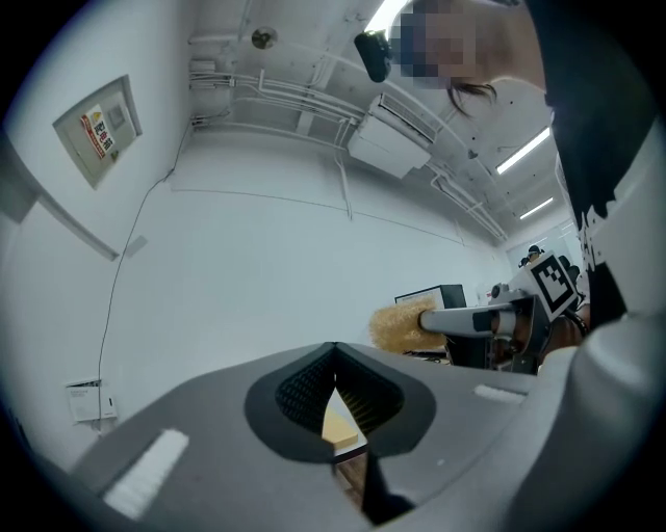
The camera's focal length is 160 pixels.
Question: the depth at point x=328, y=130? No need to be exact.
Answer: 167 cm

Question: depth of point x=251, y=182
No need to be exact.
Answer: 122 cm

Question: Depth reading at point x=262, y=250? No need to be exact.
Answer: 106 cm

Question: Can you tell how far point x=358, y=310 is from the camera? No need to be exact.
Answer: 118 cm

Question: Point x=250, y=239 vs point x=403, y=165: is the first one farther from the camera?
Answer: nope

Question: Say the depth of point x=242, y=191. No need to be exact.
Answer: 116 cm

